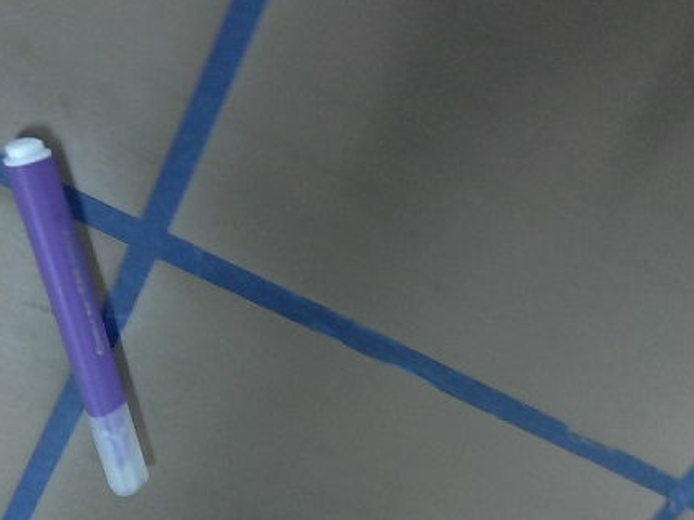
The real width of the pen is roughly 0.6 inches.
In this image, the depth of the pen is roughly 10.6 inches.
